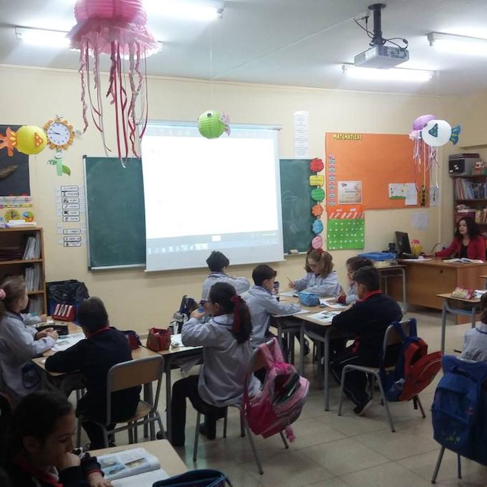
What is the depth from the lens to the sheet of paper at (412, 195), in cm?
822.7
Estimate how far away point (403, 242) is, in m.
7.852
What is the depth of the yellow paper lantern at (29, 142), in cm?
519.9
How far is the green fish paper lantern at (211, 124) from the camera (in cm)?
513.7
